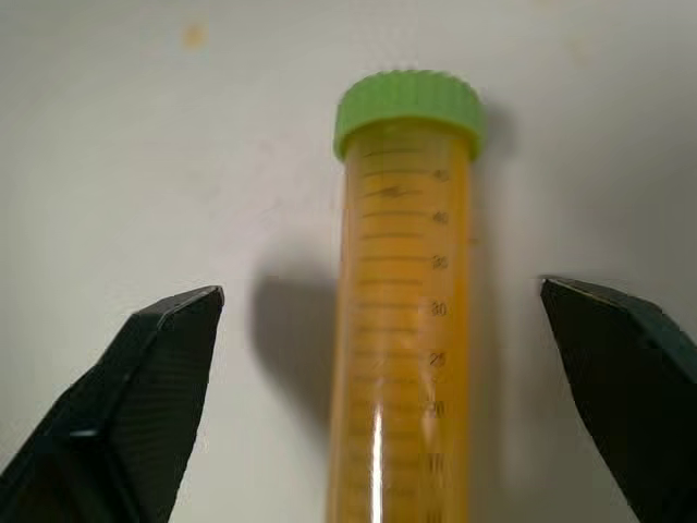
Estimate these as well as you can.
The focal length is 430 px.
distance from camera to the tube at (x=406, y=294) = 9cm
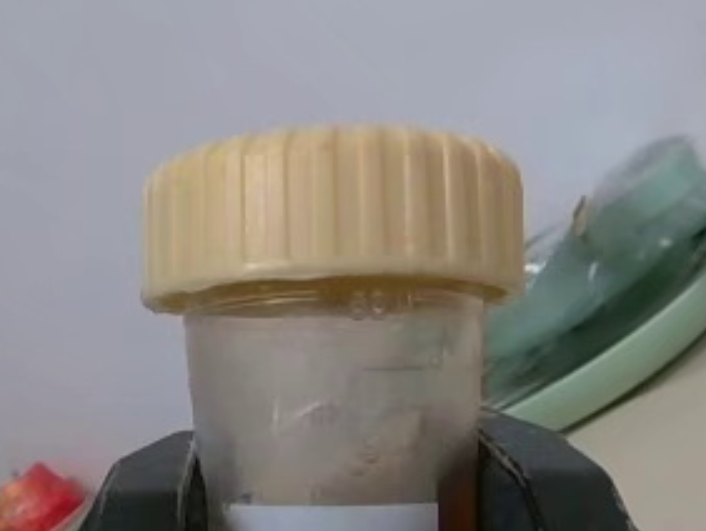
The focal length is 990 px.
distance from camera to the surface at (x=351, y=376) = 8cm
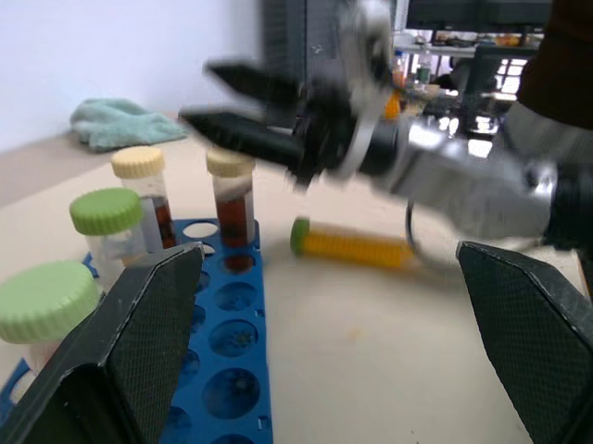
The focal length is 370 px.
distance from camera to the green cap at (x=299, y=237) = 33cm
